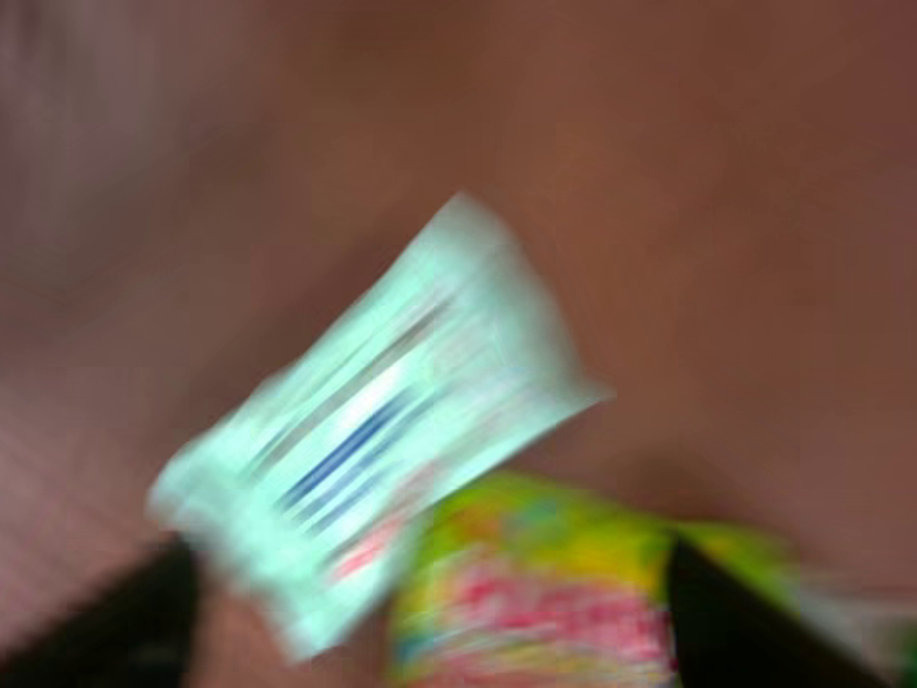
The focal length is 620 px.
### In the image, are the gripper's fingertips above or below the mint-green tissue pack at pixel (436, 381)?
Below.

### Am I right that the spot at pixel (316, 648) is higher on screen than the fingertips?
No.

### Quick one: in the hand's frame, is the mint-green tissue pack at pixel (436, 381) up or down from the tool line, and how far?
Down by 4 centimetres.

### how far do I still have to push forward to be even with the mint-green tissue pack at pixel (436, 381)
12 centimetres.

